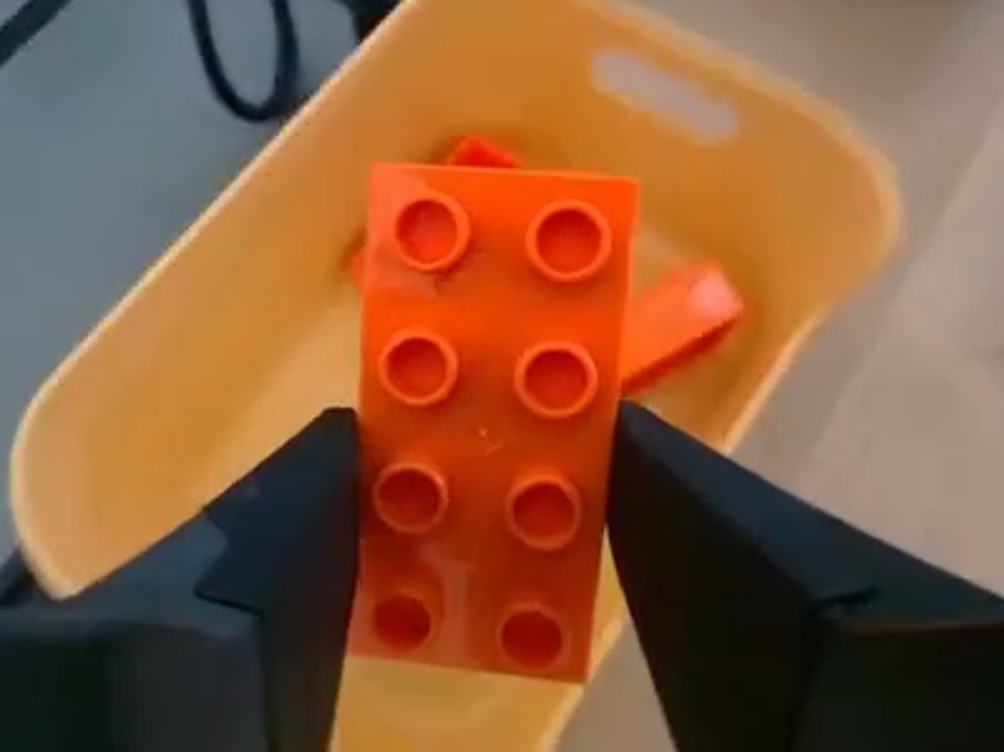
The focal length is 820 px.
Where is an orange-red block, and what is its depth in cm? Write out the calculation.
Location: (496, 245)
Opposite edges: (459, 664), (506, 171)
Apparent size = √((506 - 459)² + (664 - 171)²) = 495 px
True size ≈ 5.8 cm
Distance from the camera = focal length · true size / apparent size = 820 · 5.8 / 495 = 9.6 cm
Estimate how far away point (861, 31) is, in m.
0.308
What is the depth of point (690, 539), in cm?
7.8
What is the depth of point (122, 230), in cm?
126.6
